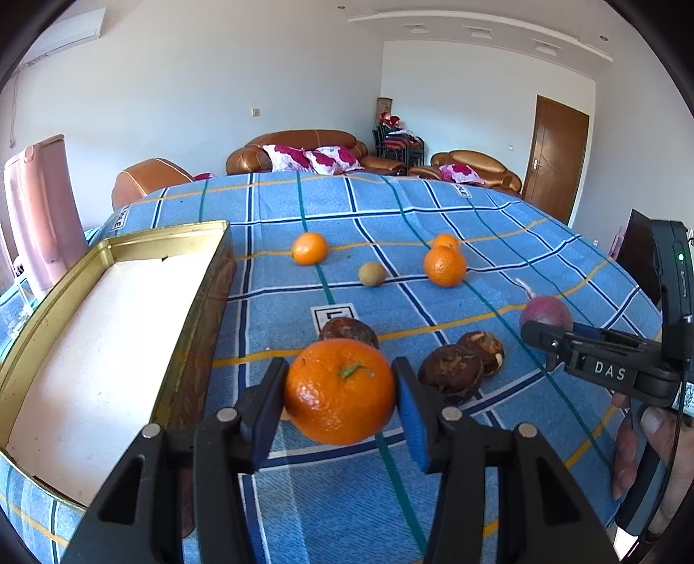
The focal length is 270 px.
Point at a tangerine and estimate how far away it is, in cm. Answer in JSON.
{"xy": [309, 249], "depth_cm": 27.8}
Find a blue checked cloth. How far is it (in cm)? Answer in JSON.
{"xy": [319, 504], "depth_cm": 10.2}
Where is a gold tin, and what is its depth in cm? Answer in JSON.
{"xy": [179, 404], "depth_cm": 10.8}
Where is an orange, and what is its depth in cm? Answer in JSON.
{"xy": [341, 382], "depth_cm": 9.2}
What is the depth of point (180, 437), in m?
0.063
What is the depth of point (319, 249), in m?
0.283
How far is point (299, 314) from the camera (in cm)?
21.9
